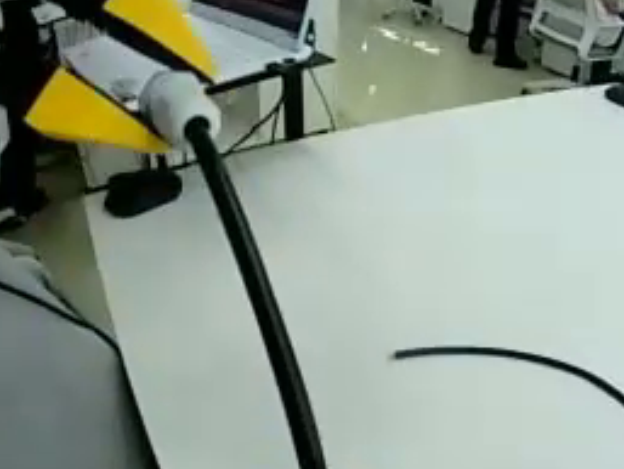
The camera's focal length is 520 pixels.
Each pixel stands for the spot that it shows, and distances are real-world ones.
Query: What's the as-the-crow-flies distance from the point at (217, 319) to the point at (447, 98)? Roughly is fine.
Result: Around 2693 mm
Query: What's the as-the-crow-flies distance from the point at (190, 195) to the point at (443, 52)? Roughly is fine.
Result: Around 3446 mm
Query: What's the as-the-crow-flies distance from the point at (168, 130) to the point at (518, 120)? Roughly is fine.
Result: Around 793 mm
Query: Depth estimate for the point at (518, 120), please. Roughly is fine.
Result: Around 815 mm
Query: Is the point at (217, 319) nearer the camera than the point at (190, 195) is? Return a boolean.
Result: True
